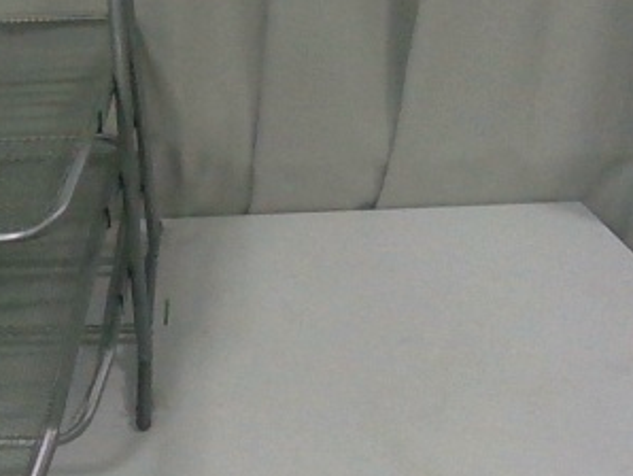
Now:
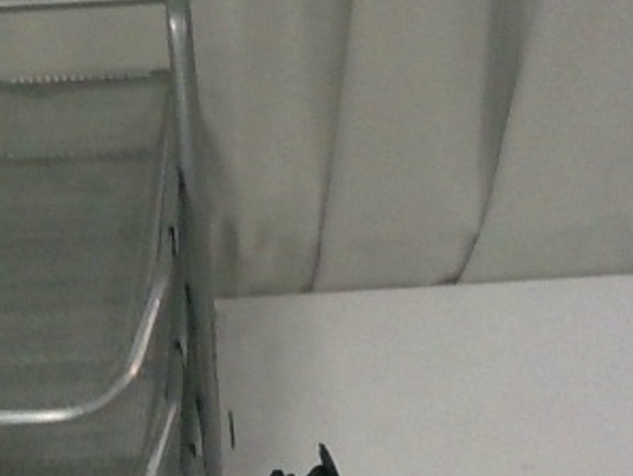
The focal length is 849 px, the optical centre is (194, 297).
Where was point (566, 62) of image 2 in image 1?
[454, 13]
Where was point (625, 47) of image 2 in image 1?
[504, 1]
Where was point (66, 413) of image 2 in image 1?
[13, 233]
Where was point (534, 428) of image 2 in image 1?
[417, 314]
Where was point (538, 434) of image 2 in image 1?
[419, 318]
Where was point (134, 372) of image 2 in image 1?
[64, 207]
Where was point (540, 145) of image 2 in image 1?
[436, 85]
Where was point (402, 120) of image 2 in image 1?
[318, 60]
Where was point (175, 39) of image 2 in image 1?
out of view
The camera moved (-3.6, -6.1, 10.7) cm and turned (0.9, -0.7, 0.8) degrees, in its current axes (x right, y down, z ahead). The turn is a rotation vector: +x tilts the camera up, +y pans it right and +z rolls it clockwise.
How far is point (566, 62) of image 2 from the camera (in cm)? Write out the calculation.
Same point in image 1: (454, 13)
Lens distortion: small
Corrected for the turn = (454, 13) rotated by (-0.9, 0.7, -0.8) degrees = (460, 23)
Shift in x = 460 - 566 = -106 px
Pixels from centre = 460 - 194 = 266 px
Depth = (focal length * move right - pixels from centre * move ahead) / shift = (849 * (-3.6) - 266 * 10.7) / (-106) = (-3056.4 - 2846.2) / (-106) = -5902.6 / (-106) = 55.7 cm
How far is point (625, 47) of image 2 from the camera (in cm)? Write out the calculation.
Same point in image 1: (504, 1)
Lens distortion: small
Corrected for the turn = (504, 1) rotated by (-0.9, 0.7, -0.8) degrees = (510, 10)
Shift in x = 510 - 625 = -115 px
Pixels from centre = 510 - 194 = 316 px
Depth = (focal length * move right - pixels from centre * move ahead) / shift = (849 * (-3.6) - 316 * 10.7) / (-115) = (-3056.4 - 3381.2) / (-115) = -6437.6 / (-115) = 56.0 cm
